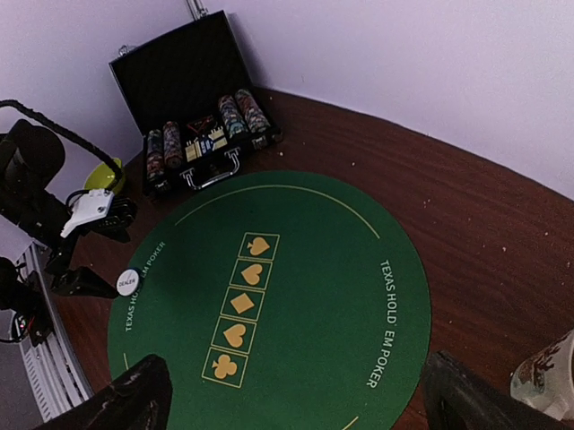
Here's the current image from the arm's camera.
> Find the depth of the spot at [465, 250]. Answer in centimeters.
36.6 centimeters
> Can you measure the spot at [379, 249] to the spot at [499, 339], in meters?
0.201 meters
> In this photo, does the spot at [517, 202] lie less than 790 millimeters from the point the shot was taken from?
yes
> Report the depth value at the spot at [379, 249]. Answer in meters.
0.398 meters
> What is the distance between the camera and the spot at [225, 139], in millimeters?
575 millimeters
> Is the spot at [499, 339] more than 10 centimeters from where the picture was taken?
yes
